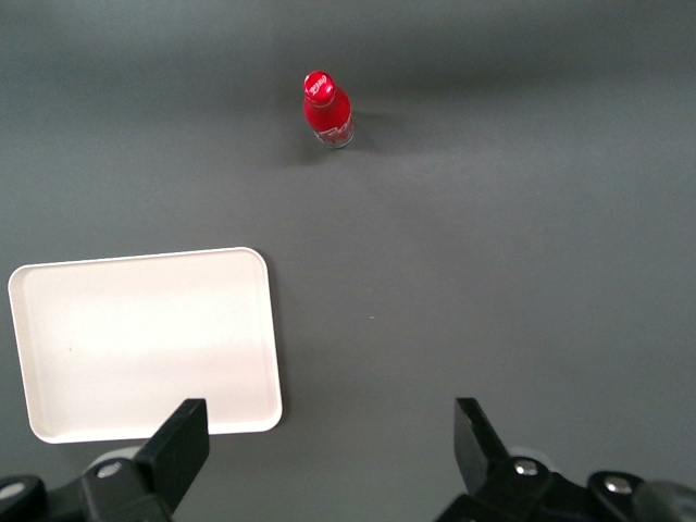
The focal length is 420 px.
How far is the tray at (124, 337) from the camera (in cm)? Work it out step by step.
True size ≈ 37.0 cm
Edge pixels: (20, 358), (273, 337)
Size in pixels = √((273 - 20)² + (358 - 337)²) = 254 px
Distance from the camera = focal length · true size / size in pixels = 420 · 37.0 / 254 = 61.2 cm
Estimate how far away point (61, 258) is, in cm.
59.1
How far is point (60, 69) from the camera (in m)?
0.569
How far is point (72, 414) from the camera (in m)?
0.610
